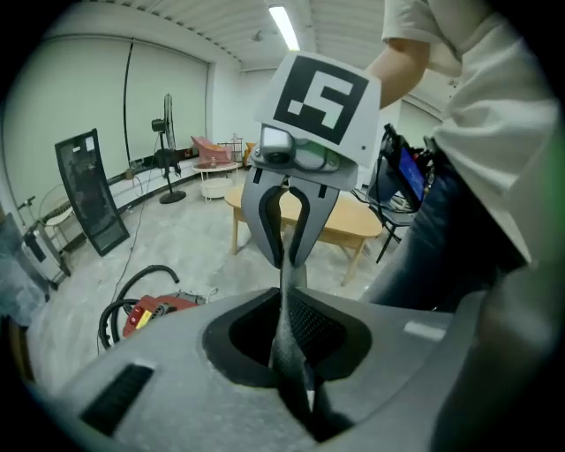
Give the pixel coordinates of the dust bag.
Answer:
[284, 296]

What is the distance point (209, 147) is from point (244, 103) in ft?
6.398

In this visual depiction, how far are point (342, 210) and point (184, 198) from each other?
2.045 metres

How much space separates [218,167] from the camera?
1.547 m

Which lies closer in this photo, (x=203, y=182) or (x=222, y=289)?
(x=222, y=289)

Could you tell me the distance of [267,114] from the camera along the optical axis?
0.269 ft

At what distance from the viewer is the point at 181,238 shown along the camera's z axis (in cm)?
104.3

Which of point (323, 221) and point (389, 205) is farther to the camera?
point (389, 205)

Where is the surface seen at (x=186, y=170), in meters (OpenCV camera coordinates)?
(-1.881, -1.006, 2.214)

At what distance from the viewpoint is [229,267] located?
2.927ft

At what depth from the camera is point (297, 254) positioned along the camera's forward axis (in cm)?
14.3

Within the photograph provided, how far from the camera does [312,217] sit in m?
0.131

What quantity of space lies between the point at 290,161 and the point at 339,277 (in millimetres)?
1026

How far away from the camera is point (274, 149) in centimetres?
9.4

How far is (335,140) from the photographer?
0.081 m

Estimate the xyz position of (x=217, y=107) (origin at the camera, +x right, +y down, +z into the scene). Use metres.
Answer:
(-1.449, -2.592, 2.278)

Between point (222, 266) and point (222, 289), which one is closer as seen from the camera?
point (222, 289)

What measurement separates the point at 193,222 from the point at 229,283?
2.794ft
